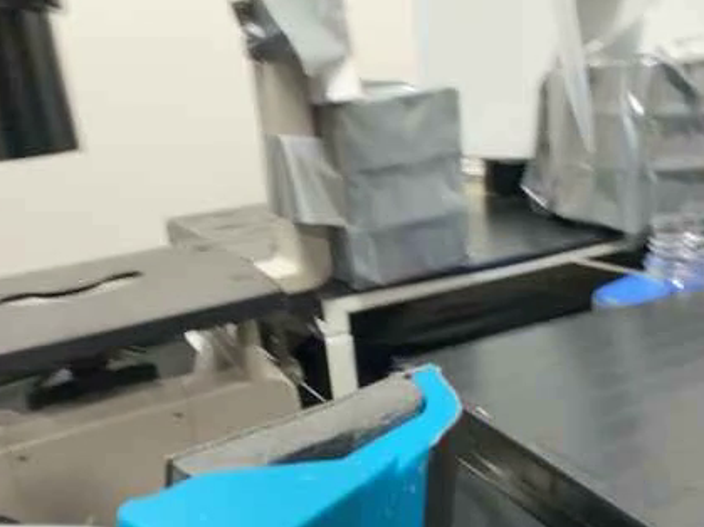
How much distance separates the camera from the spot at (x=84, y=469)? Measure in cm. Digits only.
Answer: 37.5
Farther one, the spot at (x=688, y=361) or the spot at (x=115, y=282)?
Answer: spot at (x=115, y=282)
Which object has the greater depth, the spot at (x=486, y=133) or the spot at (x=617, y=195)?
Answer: spot at (x=486, y=133)
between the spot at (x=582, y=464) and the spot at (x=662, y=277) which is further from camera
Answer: spot at (x=662, y=277)
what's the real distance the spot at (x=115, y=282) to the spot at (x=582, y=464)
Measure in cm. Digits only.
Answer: 30.4
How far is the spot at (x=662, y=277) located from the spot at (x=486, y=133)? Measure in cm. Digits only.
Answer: 31.7
